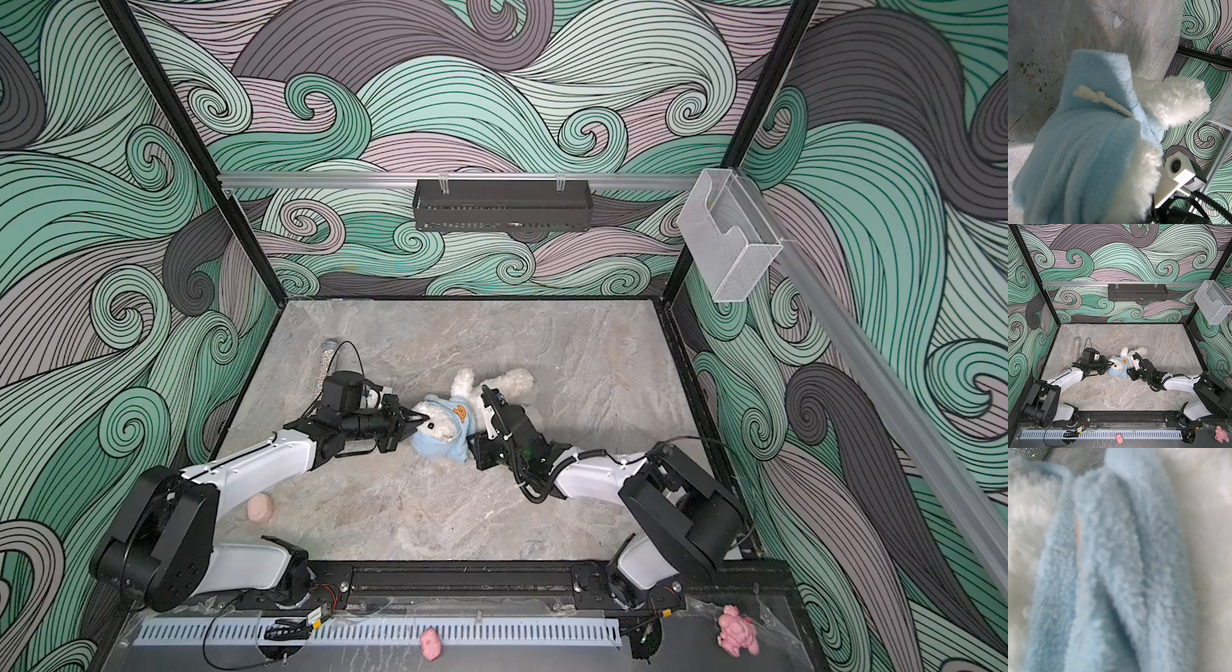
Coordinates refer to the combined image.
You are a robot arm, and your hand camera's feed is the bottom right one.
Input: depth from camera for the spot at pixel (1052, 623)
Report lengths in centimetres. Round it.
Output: approximately 8 centimetres
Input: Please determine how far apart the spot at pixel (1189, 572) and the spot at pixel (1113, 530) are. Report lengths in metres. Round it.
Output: approximately 0.03 metres
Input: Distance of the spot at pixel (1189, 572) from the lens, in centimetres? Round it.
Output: approximately 7 centimetres
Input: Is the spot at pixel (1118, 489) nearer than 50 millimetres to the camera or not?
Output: no
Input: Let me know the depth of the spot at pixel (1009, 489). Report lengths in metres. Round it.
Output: approximately 0.11 metres
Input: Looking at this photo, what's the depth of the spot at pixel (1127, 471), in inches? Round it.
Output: approximately 3 inches
